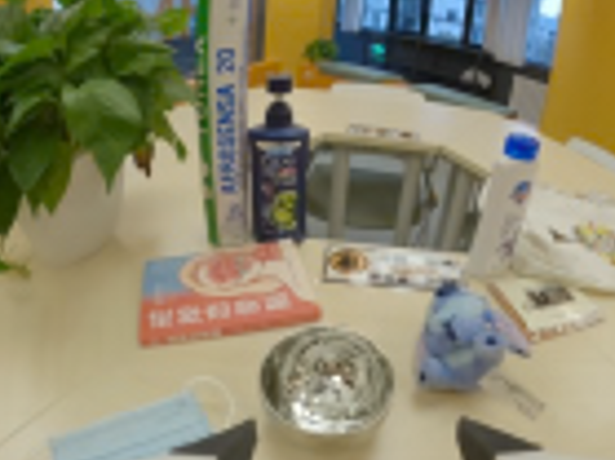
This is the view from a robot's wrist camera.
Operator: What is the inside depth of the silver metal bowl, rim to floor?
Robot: 49 mm.
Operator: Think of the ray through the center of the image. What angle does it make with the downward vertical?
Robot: 58°.
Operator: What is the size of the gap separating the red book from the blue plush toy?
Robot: 115 mm.
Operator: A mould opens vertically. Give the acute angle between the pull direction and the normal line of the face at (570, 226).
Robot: 1°.
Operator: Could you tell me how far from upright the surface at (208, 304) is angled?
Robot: 89°.
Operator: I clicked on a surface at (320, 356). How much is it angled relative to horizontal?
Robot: 53°.
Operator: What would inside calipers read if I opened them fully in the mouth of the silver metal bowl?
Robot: 99 mm.
